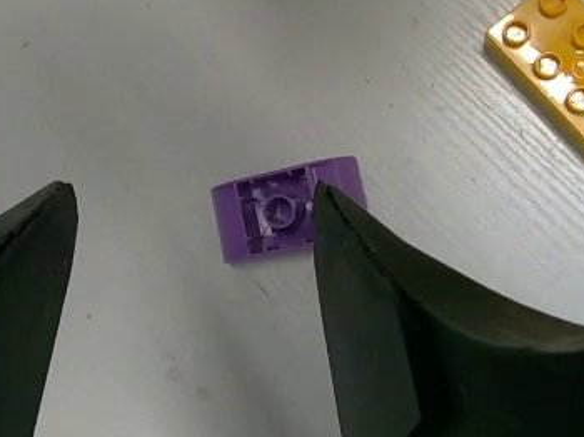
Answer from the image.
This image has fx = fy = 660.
**Which vertical direction in the frame gets the purple lego located at <262, 212> over to the yellow lego located at <559, 50>?
[a] down [b] up**
b

**Which side of the image would the yellow lego located at <559, 50> move toward on its way to the purple lego located at <262, 212>, the left or the right?
[a] left [b] right**
a

**Is it true that advancing the gripper 9 centimeters would make its fingertips overshoot the purple lego located at <262, 212>?
[a] No [b] Yes**
b

